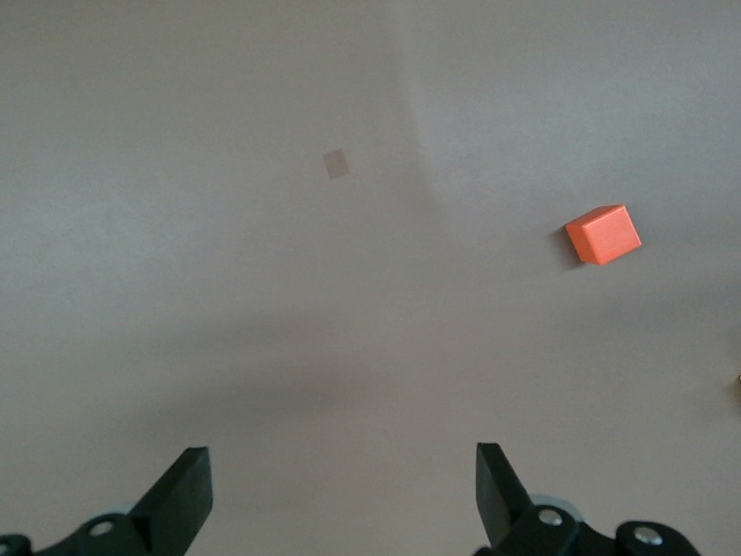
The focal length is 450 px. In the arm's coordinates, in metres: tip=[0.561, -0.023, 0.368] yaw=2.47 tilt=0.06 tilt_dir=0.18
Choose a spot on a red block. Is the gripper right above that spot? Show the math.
Red block: pixel (603, 234)
Spot straight below the gripper: (378, 293)
Error right in the image ~ 0.240 m
Error up in the image ~ 0.067 m
Image right, in the arm's axes = (cos(yaw), sin(yaw)) = (cos(2.47), sin(2.47)) = (-0.783, 0.622)
Image up, in the arm's axes = (-sin(yaw), cos(yaw)) = (-0.622, -0.783)
Move = error right * image right + error up * image up = 0.240 * (-0.783, 0.622) + 0.067 * (-0.622, -0.783) = (-0.230, 0.097) m
Target = tip + move = (0.561, -0.023) + (-0.230, 0.097) = (0.331, 0.074) m
Distance to move = sqrt((-0.230)**2 + 0.097**2) = 0.250 m
Lined up (within 0.02 m)? 0.250 >= 0.02, so no
